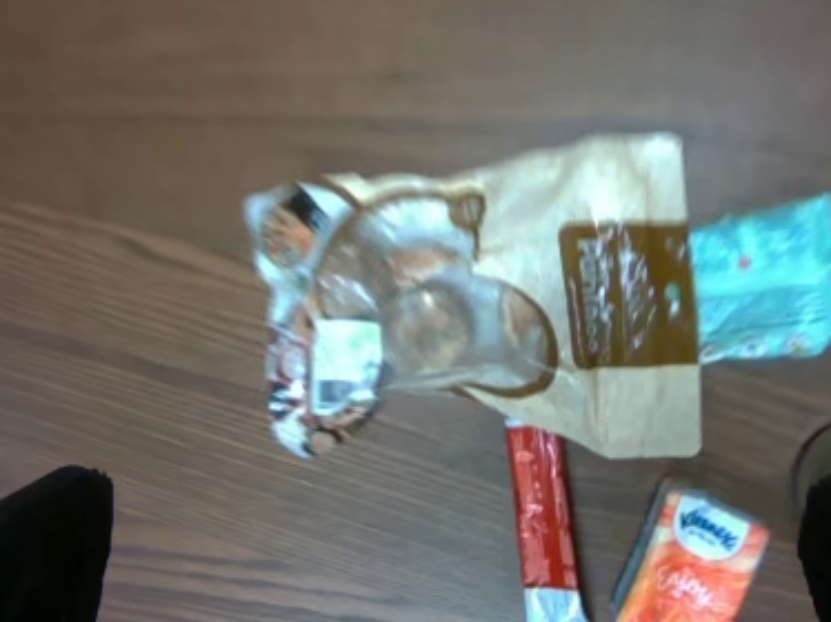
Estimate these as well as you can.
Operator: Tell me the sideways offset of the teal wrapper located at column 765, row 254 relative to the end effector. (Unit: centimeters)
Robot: right by 14.3 cm
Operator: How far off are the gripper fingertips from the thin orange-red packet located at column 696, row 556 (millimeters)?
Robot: around 295 mm
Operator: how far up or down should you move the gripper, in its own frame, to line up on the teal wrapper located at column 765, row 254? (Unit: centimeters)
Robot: down by 7.5 cm
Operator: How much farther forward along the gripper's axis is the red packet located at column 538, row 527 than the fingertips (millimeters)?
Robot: around 203 mm
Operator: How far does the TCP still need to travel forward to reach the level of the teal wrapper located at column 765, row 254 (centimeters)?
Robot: around 23.7 cm
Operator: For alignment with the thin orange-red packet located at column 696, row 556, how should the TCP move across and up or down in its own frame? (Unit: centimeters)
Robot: right by 11.1 cm; down by 20.6 cm
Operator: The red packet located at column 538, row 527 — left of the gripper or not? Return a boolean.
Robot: false
